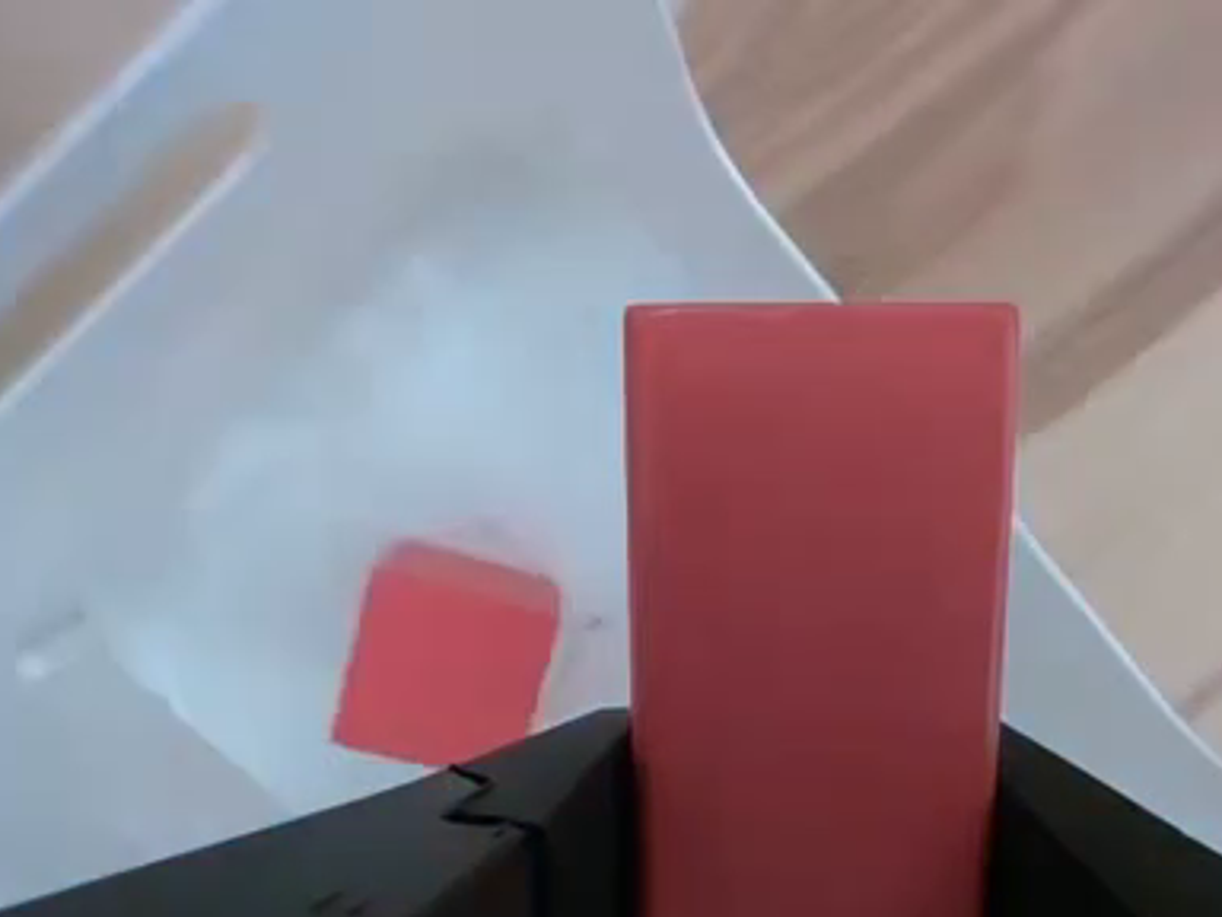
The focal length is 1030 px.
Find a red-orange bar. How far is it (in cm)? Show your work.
Pixel: (822, 574)
Endpoints: (631, 671), (1000, 671)
Apparent span = 1000 - 631 = 369 px
True span ≈ 3.0 cm
Distance = focal length * true span / apparent span = 1030 * 3.0 / 369 = 8.4 cm
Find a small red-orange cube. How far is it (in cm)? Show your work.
Pixel: (443, 651)
Endpoints: (355, 637), (541, 684)
Apparent span = sqrt((541 - 355)^2 + (684 - 637)^2) = 192 px
True span ≈ 3.0 cm
Distance = focal length * true span / apparent span = 1030 * 3.0 / 192 = 16.1 cm
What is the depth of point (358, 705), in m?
0.166
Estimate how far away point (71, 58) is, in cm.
16.7
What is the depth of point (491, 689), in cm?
16.8
